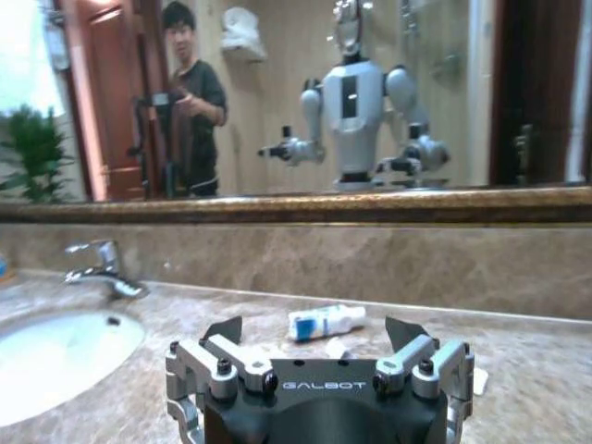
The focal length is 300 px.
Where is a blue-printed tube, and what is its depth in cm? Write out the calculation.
Location: (323, 321)
Edge pixels: (288, 328), (365, 315)
Apparent span = √((365 - 288)² + (328 - 315)²) = 78 px
Actual span ≈ 14.2 cm
Depth = focal length · actual span / apparent span = 300 · 14.2 / 78 = 54.6 cm
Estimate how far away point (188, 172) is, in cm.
185.2
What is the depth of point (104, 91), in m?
2.408
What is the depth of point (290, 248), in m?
0.684
